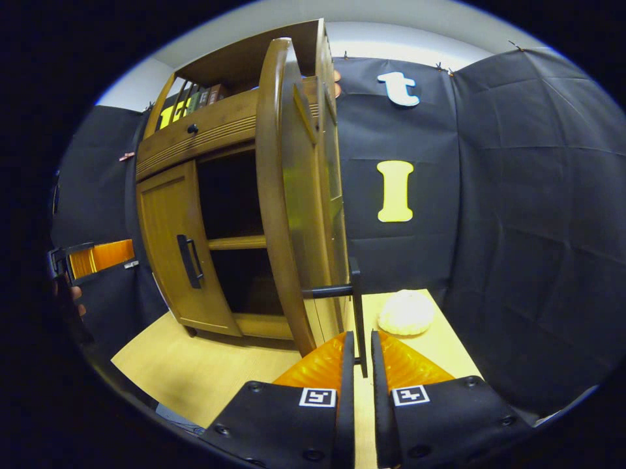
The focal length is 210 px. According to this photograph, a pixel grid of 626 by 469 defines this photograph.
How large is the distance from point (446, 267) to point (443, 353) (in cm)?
77.2

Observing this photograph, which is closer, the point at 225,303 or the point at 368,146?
the point at 225,303

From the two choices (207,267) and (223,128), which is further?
(207,267)

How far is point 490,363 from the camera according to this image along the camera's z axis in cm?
55.0

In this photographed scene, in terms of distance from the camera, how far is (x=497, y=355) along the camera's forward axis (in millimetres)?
525

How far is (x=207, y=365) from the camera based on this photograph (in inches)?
18.59

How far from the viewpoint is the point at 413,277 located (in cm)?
106.0

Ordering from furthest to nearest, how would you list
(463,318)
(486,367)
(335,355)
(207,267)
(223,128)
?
(463,318), (486,367), (207,267), (223,128), (335,355)

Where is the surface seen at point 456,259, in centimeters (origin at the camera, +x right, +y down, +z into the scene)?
(80.5, 16.3, 97.7)

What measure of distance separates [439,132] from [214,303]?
1.285 m

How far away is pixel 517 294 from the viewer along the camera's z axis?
50.3 centimetres

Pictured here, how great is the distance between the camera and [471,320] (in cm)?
79.5

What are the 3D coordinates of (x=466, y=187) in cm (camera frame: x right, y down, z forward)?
(77.5, -29.1, 83.8)

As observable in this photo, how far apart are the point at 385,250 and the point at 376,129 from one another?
0.703 m

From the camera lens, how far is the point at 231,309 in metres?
0.519

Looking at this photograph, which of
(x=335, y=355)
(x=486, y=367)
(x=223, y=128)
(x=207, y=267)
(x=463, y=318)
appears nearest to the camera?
(x=335, y=355)

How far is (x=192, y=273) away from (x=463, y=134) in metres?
1.324

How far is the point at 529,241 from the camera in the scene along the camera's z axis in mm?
456

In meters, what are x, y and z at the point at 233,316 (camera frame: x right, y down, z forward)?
(-0.228, 0.244, 0.502)

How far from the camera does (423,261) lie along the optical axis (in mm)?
1030

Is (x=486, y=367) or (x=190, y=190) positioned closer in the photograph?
(x=190, y=190)

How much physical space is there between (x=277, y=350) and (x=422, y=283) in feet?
3.018

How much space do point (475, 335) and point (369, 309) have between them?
684 millimetres
